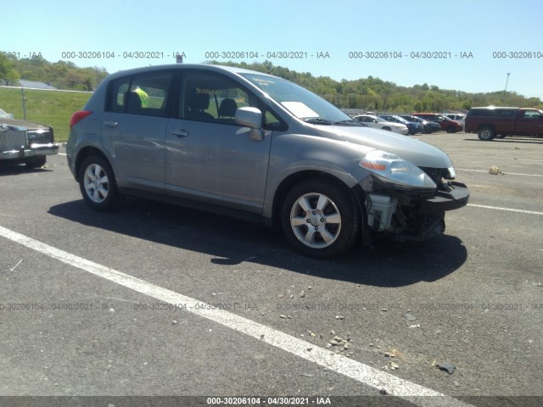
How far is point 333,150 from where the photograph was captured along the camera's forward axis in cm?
422

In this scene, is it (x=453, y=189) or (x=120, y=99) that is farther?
(x=120, y=99)

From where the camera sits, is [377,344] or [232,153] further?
[232,153]

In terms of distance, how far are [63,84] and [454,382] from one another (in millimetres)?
29984

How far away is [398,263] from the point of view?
4.36 m

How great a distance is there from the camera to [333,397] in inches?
95.2

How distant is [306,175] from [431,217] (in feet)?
4.20

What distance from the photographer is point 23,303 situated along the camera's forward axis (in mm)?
3402

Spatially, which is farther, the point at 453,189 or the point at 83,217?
the point at 83,217

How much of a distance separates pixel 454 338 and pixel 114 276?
272 cm

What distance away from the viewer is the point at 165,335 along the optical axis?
117 inches

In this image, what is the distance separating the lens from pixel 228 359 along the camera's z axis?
2717 mm

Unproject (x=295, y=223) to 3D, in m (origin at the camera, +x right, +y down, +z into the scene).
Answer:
(0.24, 0.19, 4.44)

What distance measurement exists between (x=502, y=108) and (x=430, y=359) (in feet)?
96.1

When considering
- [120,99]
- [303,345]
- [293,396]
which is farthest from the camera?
[120,99]

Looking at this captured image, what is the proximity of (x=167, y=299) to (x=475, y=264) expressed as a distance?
2911 mm

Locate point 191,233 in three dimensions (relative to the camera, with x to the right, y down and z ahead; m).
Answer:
(-0.91, 0.34, 5.18)

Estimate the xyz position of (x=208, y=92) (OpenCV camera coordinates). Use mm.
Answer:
(-701, -1228, 5043)

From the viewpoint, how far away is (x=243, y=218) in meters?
4.78

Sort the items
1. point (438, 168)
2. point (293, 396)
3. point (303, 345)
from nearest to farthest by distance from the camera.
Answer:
point (293, 396)
point (303, 345)
point (438, 168)

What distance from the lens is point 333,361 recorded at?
2727mm

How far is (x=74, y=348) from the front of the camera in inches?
111

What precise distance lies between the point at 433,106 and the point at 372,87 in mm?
11594
